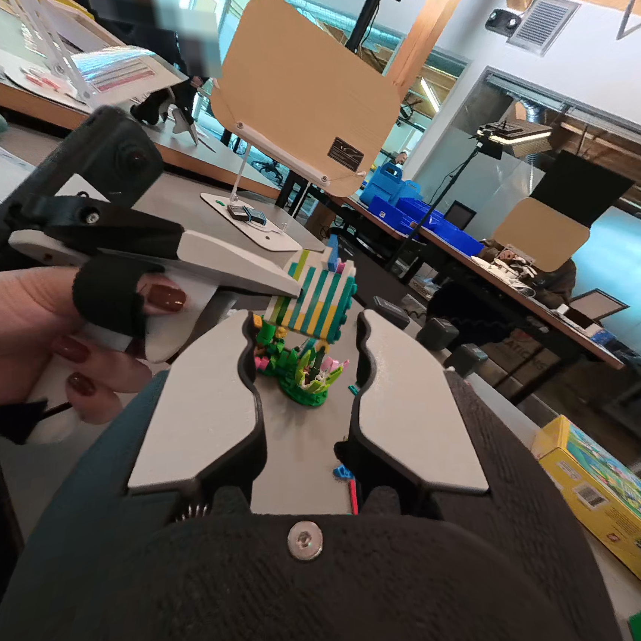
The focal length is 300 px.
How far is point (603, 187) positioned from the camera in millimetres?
1295

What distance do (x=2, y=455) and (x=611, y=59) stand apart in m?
4.571

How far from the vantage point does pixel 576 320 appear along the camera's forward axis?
1.663 m

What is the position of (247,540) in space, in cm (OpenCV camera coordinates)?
(-1.2, 3.7, 4.8)

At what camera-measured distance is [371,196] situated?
90.78 inches

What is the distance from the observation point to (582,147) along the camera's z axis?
336.3cm

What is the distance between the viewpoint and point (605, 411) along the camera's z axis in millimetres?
3450

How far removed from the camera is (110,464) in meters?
0.062

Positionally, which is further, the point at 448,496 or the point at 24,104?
the point at 24,104

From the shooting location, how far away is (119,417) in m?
0.074

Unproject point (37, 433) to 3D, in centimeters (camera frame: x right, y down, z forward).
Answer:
(-13.5, 5.4, 13.4)

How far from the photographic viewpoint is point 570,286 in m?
2.079

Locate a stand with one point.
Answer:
[307,94]

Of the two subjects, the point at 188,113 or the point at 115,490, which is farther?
the point at 188,113

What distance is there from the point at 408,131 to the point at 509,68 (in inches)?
48.31

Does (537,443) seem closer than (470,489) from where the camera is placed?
No

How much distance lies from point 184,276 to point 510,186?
4202mm

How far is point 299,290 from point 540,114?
15.421ft
